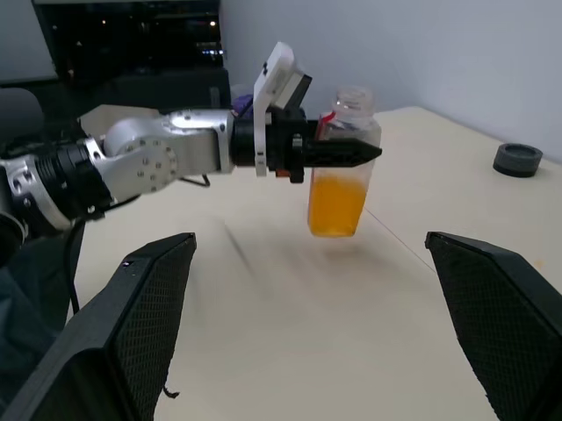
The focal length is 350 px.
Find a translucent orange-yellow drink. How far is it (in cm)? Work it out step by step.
Location: (336, 203)
Edges: (309, 203), (362, 210)
Span in pixels = √((362 - 309)² + (210 - 203)²) = 53 px
Physical span ≈ 5.5 cm
Distance from the camera = focal length × physical span / span in pixels = 350 × 5.5 / 53 = 36.3 cm
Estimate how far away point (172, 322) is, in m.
0.081
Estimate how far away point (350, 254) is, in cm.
37.2
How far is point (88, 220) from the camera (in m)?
0.292
